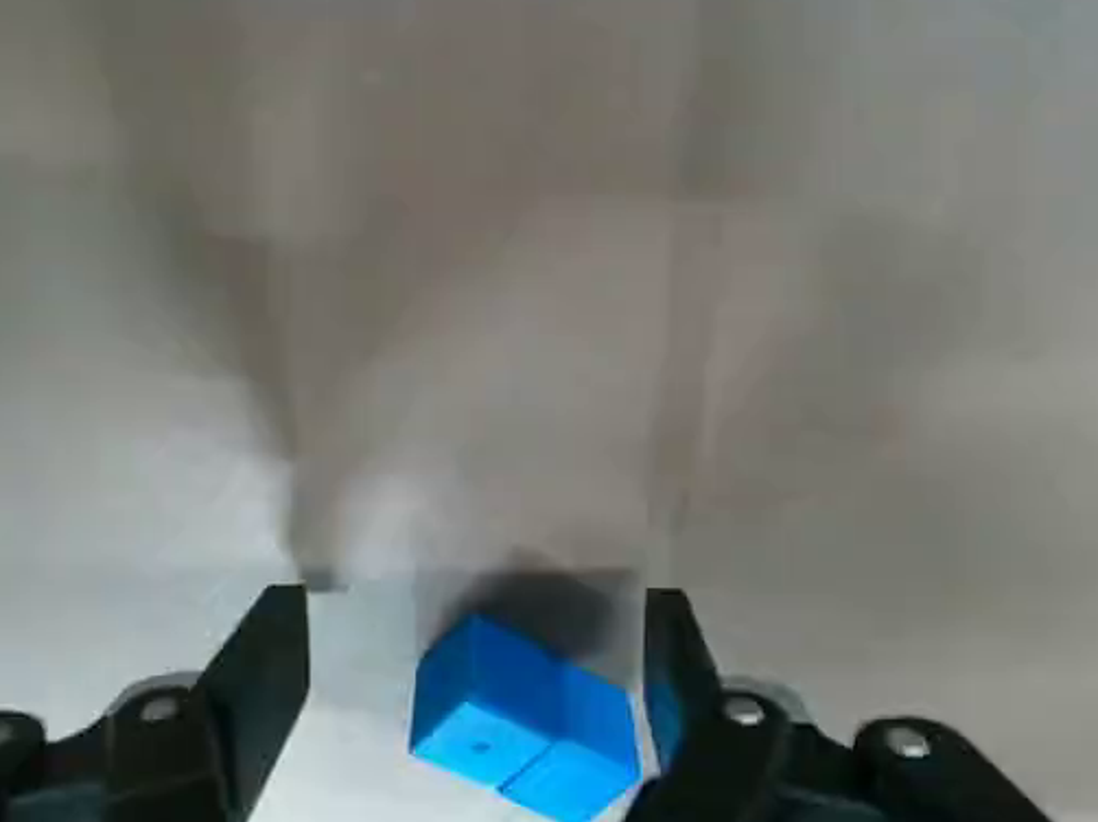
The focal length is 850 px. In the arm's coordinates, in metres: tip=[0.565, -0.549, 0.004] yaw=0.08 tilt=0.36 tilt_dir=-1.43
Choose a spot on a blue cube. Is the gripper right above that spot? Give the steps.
Blue cube: pixel (526, 726)
Spot straight below the gripper: (479, 621)
Offset right in the image ~ 0.008 m
Offset up in the image ~ -0.010 m
Image right, in the arm's axes = (cos(yaw), sin(yaw)) = (cos(0.08), sin(0.08)) = (0.997, 0.080)
Image up, in the arm's axes = (-sin(yaw), cos(yaw)) = (-0.080, 0.997)
Move = offset right * image right + offset up * image up = 0.008 * (0.997, 0.080) + (-0.010) * (-0.080, 0.997) = (0.009, -0.009) m
Goal = tip + move = (0.565, -0.549) + (0.009, -0.009) = (0.574, -0.558) m
Distance to move = sqrt(0.009**2 + (-0.009)**2) = 0.013 m
Lined up (within 0.02 m)? 0.013 < 0.02, so yes
